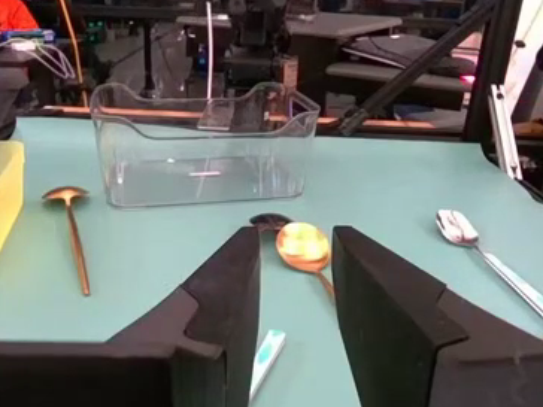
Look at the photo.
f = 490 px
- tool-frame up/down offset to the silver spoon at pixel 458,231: Down 17.6 cm.
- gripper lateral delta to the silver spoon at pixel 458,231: Right 20.0 cm.
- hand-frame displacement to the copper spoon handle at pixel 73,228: Left 18.0 cm, down 16.3 cm, forward 31.7 cm.
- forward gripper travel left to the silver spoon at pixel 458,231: 33.6 cm.
